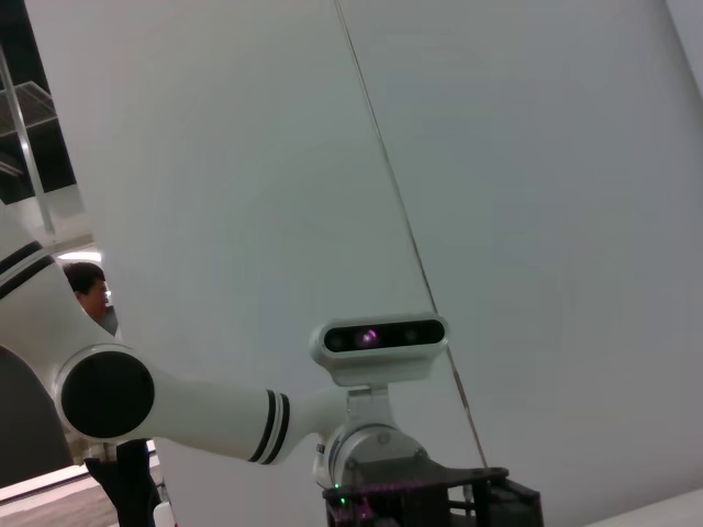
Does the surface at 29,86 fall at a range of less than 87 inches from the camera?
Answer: nope
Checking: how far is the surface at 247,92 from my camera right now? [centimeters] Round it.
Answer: Its depth is about 80 centimeters.
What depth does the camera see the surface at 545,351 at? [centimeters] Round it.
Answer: Roughly 75 centimeters.
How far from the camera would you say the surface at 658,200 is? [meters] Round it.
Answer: Looks like 0.74 meters.
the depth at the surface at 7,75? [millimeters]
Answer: Roughly 3691 millimeters from the viewpoint.
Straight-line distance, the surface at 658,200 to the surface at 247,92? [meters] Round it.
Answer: approx 0.49 meters
